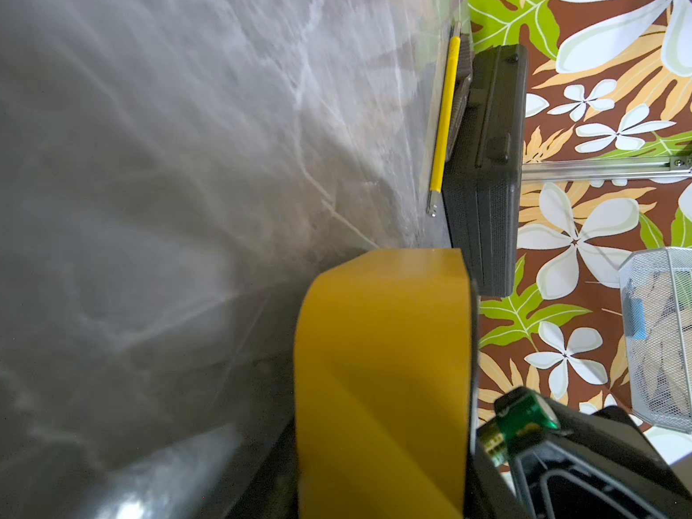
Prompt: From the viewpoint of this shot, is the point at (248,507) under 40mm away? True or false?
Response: false

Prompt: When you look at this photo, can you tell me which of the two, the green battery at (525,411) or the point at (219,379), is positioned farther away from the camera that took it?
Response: the green battery at (525,411)

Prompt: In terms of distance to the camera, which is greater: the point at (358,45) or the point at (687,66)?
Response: the point at (687,66)

